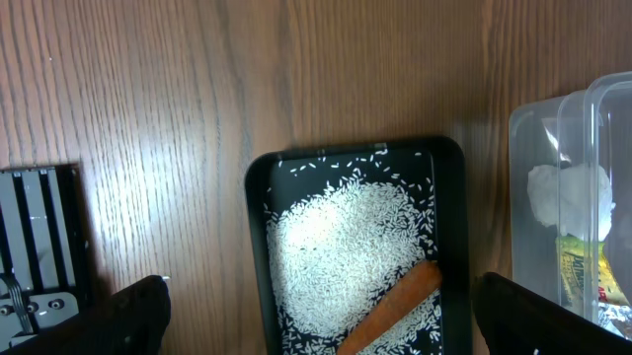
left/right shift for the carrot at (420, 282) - 10 cm to the right
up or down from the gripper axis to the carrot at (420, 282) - down
